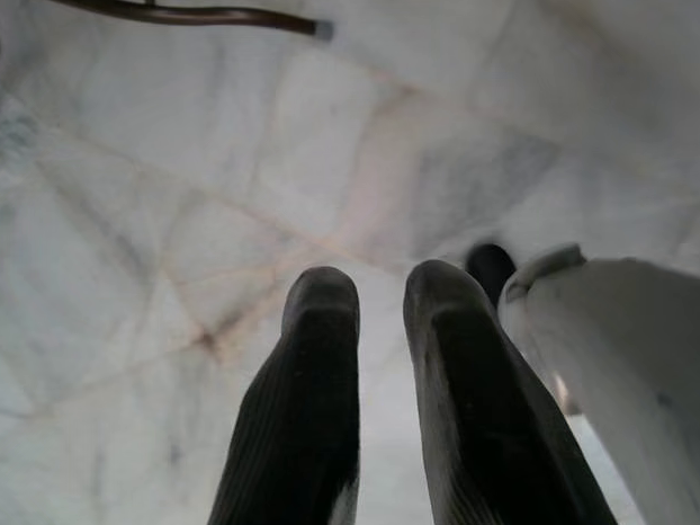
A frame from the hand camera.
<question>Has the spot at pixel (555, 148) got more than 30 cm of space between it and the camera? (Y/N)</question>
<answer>Y.</answer>
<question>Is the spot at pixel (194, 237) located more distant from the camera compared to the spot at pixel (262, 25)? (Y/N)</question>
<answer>Y.</answer>
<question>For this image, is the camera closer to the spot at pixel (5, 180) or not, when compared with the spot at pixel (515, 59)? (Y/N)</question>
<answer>N.</answer>
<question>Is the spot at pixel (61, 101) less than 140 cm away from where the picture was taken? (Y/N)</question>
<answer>Y.</answer>
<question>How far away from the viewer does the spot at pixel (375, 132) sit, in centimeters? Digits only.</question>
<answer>66.7</answer>
